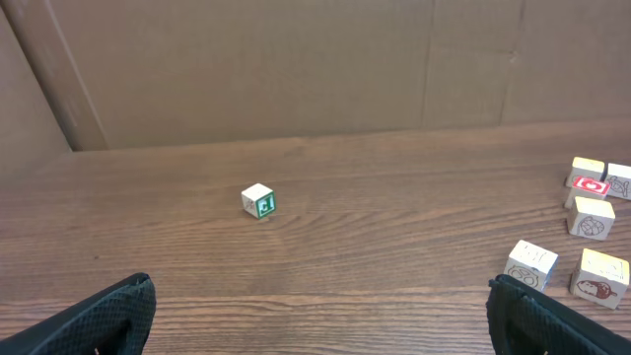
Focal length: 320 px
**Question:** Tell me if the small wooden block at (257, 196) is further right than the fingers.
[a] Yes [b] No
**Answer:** b

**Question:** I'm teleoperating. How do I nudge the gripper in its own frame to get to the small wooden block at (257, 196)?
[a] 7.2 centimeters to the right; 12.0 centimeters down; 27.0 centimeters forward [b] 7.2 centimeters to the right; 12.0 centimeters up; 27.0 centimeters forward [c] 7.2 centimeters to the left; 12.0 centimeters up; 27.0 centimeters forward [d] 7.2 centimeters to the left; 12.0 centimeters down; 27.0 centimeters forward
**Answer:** d

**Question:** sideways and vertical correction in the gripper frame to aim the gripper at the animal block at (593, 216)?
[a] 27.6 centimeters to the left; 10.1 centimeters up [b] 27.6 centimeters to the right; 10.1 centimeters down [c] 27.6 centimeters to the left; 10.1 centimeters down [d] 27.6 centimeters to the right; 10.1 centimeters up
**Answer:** b

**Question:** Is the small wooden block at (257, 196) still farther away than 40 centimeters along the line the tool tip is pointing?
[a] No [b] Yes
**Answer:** a

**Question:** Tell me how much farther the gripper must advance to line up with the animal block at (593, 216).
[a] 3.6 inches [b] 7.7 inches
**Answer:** b

